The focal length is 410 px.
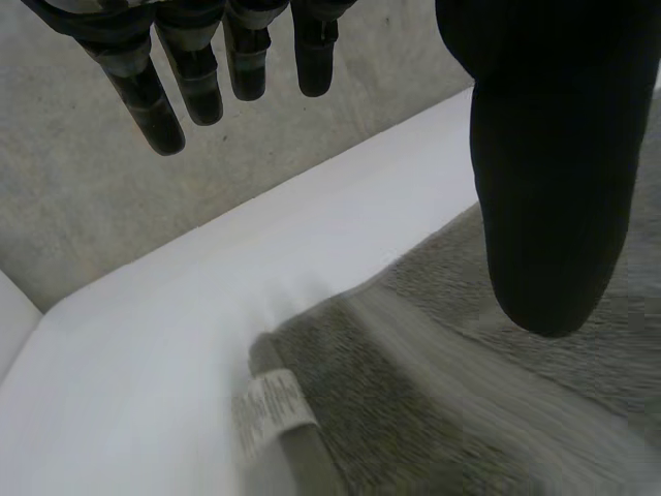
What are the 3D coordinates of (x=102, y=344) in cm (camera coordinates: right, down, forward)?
(-23.1, 9.4, 40.6)

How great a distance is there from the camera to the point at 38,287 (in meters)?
0.579

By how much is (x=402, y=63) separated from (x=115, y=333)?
0.572 meters

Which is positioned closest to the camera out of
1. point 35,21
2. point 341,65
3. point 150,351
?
point 150,351

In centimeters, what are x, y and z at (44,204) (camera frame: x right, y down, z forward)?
(-39.3, -6.5, 55.0)

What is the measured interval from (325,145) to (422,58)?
21.8cm

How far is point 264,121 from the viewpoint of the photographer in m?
0.615

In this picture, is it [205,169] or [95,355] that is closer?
[95,355]

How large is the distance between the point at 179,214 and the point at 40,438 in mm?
363

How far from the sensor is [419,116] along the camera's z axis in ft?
2.215

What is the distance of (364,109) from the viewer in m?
0.663

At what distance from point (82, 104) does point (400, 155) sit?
0.430 meters

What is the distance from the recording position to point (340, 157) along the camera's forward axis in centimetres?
65.0

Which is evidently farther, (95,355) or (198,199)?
(198,199)

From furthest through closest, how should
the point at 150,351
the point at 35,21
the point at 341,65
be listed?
the point at 341,65
the point at 35,21
the point at 150,351

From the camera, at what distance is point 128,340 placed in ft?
1.290

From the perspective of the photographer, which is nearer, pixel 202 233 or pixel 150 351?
pixel 150 351

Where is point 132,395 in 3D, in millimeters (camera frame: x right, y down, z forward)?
(-158, 114, 319)

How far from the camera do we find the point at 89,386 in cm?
35.1

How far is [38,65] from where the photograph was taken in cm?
50.0

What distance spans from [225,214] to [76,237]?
0.692ft

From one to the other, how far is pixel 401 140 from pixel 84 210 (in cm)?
47.2

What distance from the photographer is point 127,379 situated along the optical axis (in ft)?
1.114
